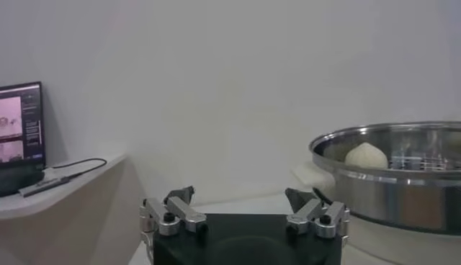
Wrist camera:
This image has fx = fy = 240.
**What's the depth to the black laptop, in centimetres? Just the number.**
68.7

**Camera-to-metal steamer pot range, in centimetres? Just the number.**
26.3

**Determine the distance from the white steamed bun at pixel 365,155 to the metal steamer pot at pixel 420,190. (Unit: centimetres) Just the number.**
20.3

